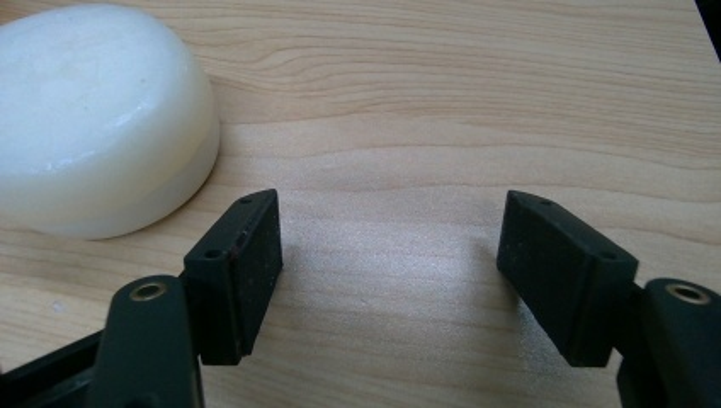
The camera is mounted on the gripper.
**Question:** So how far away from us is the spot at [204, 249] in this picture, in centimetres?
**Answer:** Estimated at 6.6 cm.

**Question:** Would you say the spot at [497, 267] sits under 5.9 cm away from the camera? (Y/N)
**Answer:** N

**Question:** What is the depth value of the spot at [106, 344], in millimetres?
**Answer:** Depth: 50 mm.

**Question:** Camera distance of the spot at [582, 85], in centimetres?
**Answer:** Depth: 14.1 cm.

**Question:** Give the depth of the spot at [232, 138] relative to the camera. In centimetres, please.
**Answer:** Close to 12.9 cm.

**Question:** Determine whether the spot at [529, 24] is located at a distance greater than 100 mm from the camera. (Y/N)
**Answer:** Y

